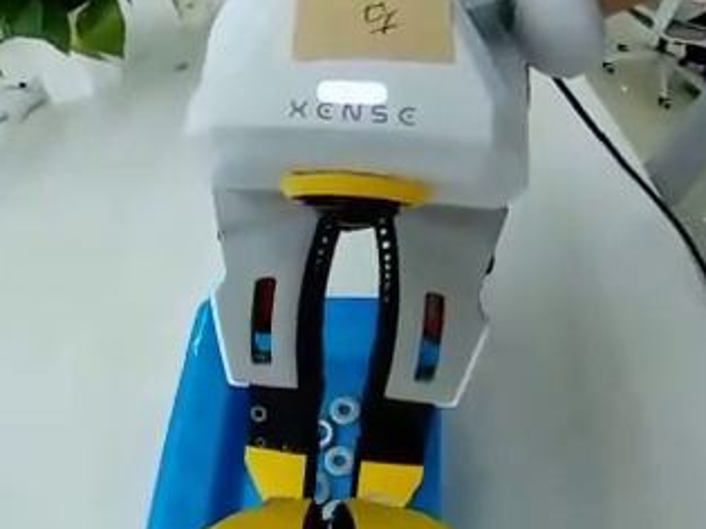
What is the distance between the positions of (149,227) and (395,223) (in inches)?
11.13

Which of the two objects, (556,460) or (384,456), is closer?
(384,456)

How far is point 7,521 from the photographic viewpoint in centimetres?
20.3

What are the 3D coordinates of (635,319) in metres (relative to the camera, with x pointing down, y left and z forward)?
(0.034, -0.188, 0.273)

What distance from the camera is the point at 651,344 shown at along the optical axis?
0.855ft

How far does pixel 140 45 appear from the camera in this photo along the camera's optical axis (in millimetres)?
617

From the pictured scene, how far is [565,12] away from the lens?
0.070m

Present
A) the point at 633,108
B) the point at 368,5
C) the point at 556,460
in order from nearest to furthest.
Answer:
1. the point at 368,5
2. the point at 556,460
3. the point at 633,108

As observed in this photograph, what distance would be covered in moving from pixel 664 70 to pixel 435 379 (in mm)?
2316

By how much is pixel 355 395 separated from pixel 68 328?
21.4cm

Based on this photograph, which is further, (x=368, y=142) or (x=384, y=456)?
(x=384, y=456)

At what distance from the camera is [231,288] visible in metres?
0.146

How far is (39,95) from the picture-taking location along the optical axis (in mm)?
530

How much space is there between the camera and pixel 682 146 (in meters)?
0.330

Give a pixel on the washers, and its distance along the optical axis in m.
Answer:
(339, 460), 0.232 m

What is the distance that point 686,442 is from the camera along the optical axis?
0.708 ft

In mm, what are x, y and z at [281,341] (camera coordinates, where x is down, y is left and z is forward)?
(24, 23, 147)

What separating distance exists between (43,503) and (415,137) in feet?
0.960
